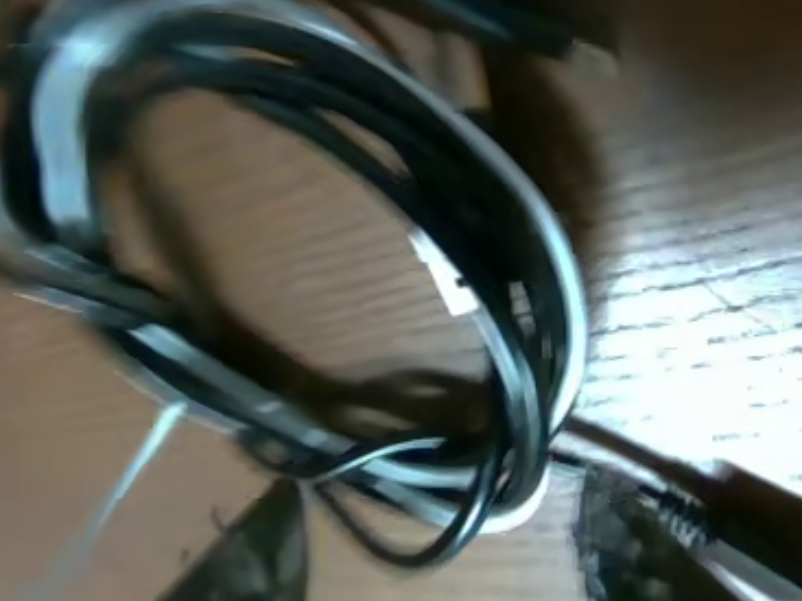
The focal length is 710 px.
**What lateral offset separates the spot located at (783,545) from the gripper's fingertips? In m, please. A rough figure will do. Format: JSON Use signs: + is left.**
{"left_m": -0.07}

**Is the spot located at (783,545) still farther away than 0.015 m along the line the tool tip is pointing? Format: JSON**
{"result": true}

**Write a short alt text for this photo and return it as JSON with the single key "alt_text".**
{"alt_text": "A blurry close-up of a coiled dark cable on a wooden surface"}

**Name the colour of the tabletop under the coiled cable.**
Brown

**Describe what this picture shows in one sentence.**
A bundle of dark, shiny cable is coiled in a loop on a brown wood-grain surface, with dark gripper fingertips blurred at the bottom edge.

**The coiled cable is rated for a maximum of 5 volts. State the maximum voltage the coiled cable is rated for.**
The coiled cable is rated for a maximum of 5 volts.

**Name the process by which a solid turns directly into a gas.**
Sublimation

